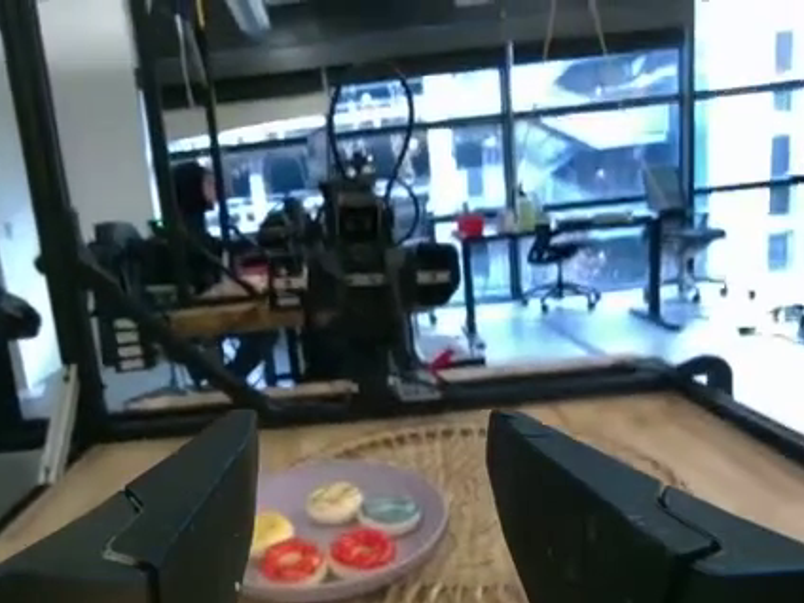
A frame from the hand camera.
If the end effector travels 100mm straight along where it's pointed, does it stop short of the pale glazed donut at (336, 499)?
Yes

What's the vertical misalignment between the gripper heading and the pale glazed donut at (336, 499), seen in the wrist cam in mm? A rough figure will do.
Down 252mm

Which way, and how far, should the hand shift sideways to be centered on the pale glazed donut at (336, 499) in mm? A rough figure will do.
Left 4mm

